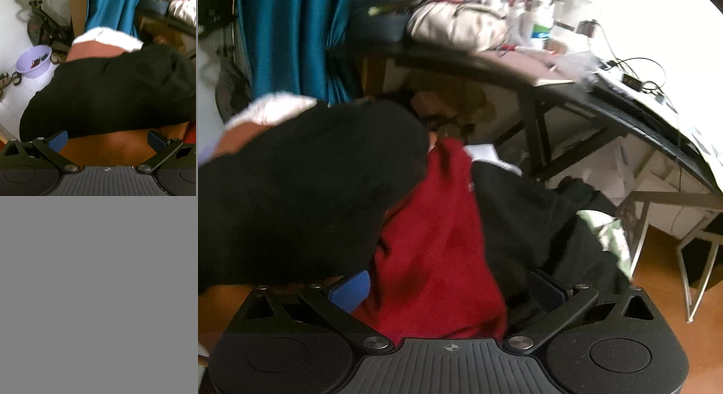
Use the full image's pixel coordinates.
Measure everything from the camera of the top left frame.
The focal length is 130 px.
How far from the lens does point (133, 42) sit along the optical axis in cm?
46.7

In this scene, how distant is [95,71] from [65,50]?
116.3 centimetres

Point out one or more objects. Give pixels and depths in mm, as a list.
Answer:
- white cloth [107,37]: 450 mm
- lilac basin [34,61]: 1278 mm
- black garment [115,94]: 300 mm

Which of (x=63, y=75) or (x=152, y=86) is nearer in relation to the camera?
(x=152, y=86)

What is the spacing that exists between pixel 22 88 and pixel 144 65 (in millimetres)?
1215

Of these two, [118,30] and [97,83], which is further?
[118,30]

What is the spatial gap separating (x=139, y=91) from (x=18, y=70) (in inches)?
48.57

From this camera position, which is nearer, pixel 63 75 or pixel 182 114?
pixel 182 114

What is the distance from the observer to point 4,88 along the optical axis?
44.95 inches

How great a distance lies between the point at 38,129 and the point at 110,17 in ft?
1.637

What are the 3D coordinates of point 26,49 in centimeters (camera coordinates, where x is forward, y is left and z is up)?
(145.5, 100.2, 68.1)

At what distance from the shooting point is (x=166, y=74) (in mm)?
297

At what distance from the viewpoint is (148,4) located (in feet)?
1.439

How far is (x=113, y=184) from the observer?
0.157 ft

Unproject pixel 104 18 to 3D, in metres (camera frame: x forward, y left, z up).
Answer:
(0.457, -0.019, 0.336)

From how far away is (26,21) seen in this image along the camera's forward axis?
1203 millimetres

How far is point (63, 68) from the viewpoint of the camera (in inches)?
14.97

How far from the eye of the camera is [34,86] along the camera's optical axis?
1.134 m
